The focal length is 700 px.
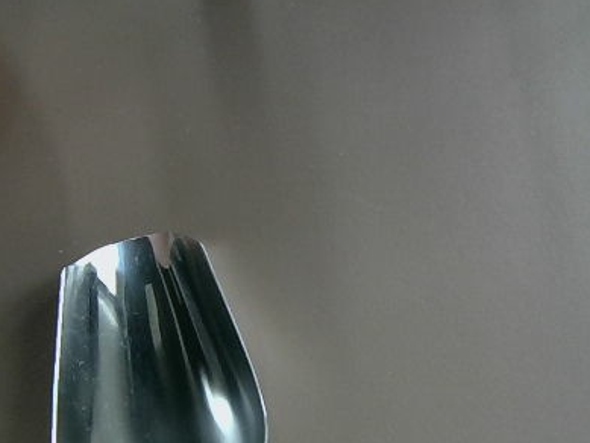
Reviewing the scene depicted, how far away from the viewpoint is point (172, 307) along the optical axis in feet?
1.136

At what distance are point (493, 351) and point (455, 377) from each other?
0.023 metres

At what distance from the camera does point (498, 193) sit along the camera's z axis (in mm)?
353

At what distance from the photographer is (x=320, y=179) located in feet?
1.180

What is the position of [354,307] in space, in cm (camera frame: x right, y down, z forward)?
(3.0, 4.3, 35.2)

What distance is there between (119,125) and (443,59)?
169 mm

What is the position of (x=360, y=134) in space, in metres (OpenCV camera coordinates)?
(0.033, -0.044, 0.361)

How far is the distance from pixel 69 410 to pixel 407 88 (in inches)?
8.97

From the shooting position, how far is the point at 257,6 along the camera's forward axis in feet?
1.219

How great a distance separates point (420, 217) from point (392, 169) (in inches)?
1.13

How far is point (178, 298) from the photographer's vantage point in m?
0.347

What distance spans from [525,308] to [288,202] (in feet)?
0.431

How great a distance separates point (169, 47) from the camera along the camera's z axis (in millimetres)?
372

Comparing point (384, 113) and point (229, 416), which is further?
point (384, 113)

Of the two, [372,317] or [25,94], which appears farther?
[25,94]

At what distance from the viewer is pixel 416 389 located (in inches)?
13.58

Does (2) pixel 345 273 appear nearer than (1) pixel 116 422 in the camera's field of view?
No

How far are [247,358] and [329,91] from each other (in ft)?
0.464

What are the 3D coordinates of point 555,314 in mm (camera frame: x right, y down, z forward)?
(132, 47, 344)

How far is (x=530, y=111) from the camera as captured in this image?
356mm

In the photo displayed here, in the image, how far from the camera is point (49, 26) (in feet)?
1.238
